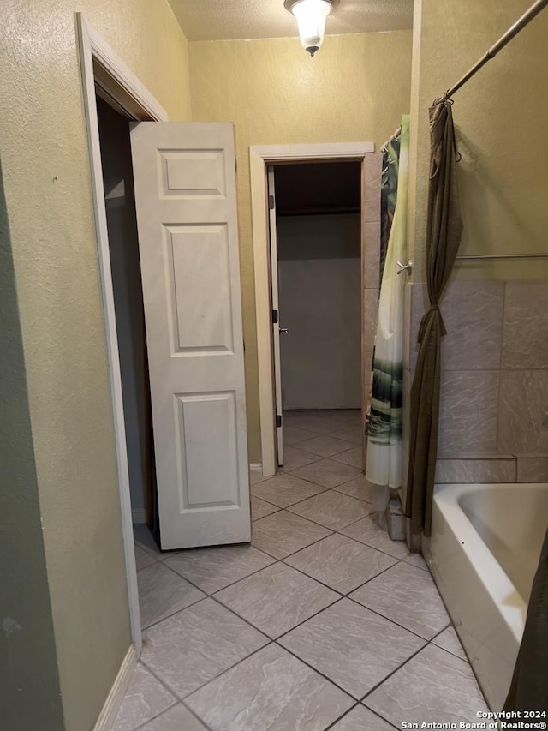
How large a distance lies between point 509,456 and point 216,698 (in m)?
1.54

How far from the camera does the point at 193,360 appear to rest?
87.5 inches

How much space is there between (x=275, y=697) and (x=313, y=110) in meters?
2.87

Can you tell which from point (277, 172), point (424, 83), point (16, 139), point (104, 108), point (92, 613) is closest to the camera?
point (16, 139)

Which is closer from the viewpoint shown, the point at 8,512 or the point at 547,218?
the point at 8,512

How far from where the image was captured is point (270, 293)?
3121 millimetres

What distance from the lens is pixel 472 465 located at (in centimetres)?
217

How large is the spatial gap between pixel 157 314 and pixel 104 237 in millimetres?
711

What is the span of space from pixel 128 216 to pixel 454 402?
1.82 m

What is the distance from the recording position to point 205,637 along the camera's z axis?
180cm

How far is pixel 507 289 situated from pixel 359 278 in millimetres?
2561

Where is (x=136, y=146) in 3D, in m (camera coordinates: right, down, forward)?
(-0.58, -0.93, 2.04)

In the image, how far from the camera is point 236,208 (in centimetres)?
214

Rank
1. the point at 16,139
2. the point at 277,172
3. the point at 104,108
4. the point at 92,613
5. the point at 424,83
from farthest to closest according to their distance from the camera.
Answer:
the point at 277,172, the point at 104,108, the point at 424,83, the point at 92,613, the point at 16,139

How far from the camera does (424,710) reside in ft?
4.76

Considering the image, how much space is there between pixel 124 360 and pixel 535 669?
215 cm

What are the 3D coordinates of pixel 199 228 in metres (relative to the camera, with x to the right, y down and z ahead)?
(-0.33, -0.60, 2.13)

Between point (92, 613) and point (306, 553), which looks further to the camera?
point (306, 553)

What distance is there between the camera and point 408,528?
233 cm

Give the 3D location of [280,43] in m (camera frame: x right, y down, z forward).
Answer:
(0.04, -1.85, 2.78)

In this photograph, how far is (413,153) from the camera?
2121mm

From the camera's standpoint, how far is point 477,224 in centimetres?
208

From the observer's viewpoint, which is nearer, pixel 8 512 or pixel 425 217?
pixel 8 512
